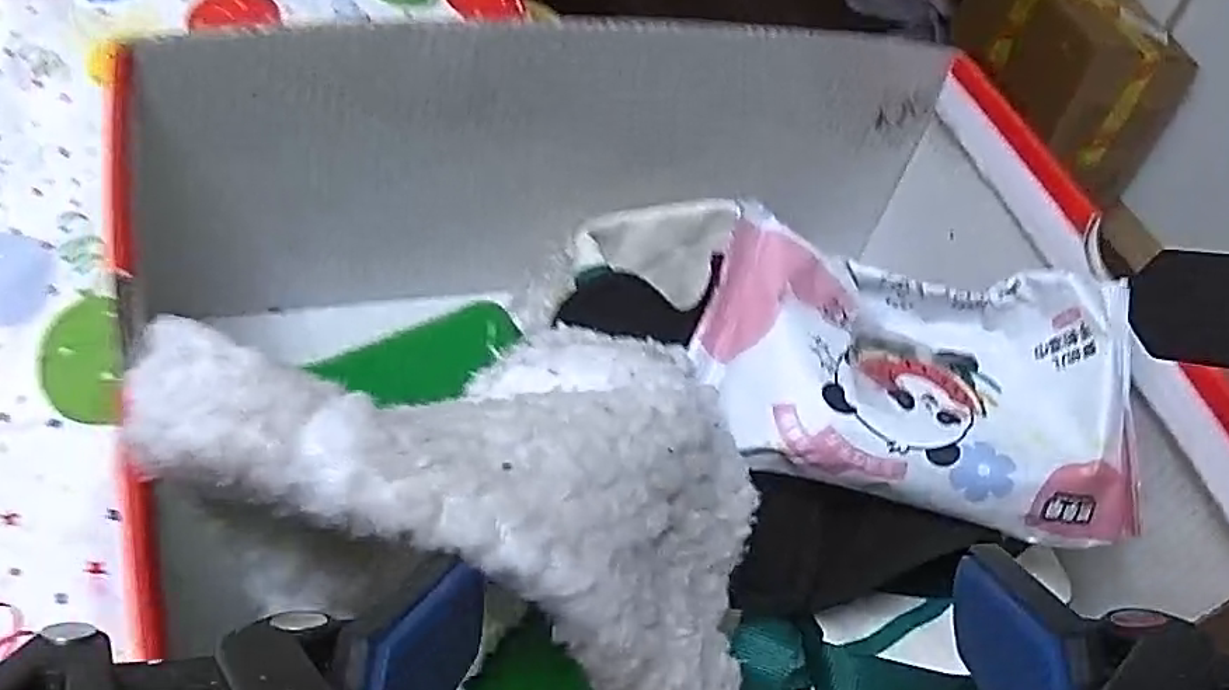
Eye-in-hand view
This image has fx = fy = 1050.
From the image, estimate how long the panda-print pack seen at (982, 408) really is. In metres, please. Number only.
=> 0.117
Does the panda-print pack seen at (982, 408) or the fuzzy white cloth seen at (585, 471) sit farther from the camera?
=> panda-print pack
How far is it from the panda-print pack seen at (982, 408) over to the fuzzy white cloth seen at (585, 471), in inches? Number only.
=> 5.4
